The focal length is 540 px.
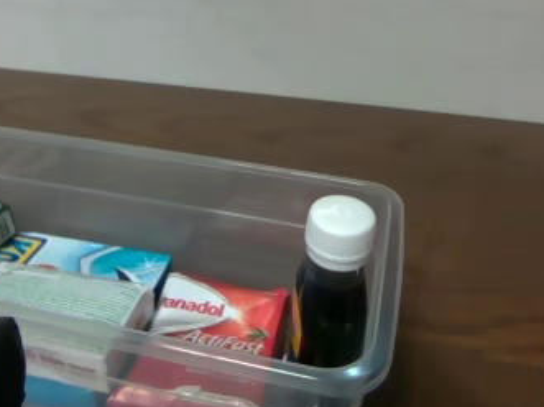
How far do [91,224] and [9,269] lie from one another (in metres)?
0.073

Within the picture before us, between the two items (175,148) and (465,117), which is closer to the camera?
(175,148)

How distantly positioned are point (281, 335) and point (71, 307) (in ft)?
0.353

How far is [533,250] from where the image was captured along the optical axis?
0.394 m

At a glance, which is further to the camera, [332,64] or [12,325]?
[332,64]

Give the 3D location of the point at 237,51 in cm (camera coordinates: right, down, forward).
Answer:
(-3.9, -17.2, 59.5)

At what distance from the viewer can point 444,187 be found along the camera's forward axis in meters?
0.463

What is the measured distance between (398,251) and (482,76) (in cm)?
38.9

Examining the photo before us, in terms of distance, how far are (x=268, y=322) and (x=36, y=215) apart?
0.598ft

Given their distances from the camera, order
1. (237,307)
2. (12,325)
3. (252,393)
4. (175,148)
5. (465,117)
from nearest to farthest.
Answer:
(12,325) → (252,393) → (237,307) → (175,148) → (465,117)

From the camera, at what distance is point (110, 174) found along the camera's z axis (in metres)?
0.333

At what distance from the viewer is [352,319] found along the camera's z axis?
9.39 inches

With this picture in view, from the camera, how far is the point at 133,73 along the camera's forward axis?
641 millimetres

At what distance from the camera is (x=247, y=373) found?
0.642ft

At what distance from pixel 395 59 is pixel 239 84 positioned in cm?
18.1

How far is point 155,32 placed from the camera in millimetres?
603

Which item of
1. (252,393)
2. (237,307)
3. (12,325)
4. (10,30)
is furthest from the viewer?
(10,30)

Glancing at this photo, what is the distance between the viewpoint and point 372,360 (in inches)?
7.64

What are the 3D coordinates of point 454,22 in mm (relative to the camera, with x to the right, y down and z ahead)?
(186, -185, 527)

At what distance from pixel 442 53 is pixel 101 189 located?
38.4 cm

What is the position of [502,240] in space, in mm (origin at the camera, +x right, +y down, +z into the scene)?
(175, 28, 403)

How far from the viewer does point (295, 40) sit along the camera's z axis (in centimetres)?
57.3

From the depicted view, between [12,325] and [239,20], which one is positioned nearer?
[12,325]
